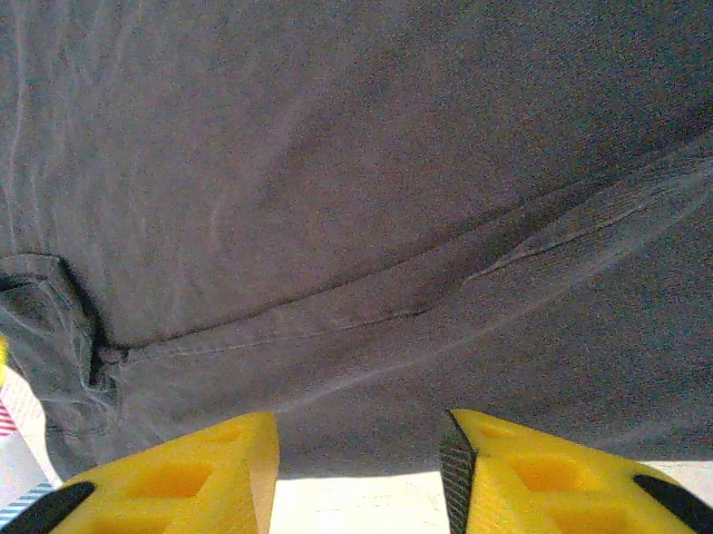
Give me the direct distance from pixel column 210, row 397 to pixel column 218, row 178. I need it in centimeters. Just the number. 15.3
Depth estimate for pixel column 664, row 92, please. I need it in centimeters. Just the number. 11.6
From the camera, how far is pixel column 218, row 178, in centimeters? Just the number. 21.6
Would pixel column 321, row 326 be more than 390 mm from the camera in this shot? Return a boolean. false
